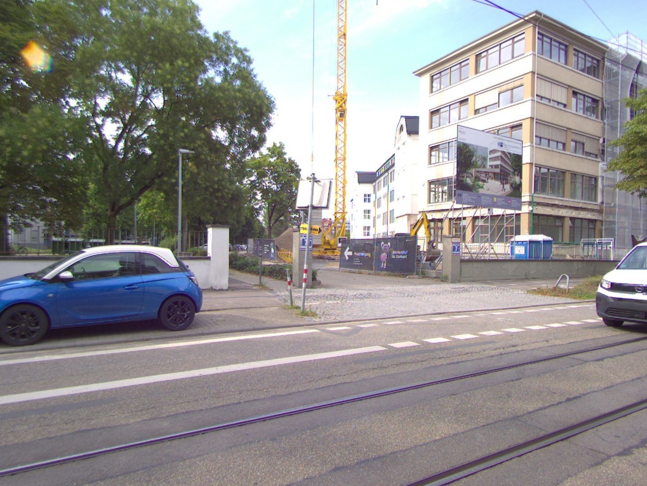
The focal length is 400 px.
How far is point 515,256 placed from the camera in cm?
2050

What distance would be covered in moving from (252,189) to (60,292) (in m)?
37.1

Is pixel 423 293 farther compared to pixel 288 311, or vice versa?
pixel 423 293

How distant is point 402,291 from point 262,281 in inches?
185

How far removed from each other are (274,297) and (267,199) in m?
31.1

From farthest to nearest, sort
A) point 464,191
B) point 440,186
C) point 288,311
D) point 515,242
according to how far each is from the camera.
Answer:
point 440,186
point 515,242
point 464,191
point 288,311

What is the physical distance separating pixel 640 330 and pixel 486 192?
1296cm

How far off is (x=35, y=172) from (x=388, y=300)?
13619 mm

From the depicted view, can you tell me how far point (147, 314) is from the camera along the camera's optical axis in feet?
22.6

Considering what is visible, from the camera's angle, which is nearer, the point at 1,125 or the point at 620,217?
the point at 1,125

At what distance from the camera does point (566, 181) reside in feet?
131

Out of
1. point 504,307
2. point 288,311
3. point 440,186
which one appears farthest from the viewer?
point 440,186

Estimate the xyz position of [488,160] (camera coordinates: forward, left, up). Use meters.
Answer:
(20.21, -8.00, 3.86)

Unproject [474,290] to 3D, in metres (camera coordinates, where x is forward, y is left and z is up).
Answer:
(14.79, -5.41, -1.62)

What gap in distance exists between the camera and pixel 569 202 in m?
40.1

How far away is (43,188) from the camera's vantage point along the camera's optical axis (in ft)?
55.1

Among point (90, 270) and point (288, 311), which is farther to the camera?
point (288, 311)

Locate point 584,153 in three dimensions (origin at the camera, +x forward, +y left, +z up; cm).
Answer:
(4140, -2574, 849)

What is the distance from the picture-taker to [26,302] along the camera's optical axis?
19.7 feet

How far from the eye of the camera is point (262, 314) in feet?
28.4

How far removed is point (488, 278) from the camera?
733 inches

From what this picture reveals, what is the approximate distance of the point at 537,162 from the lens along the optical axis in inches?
1477

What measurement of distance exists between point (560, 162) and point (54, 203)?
40815 mm
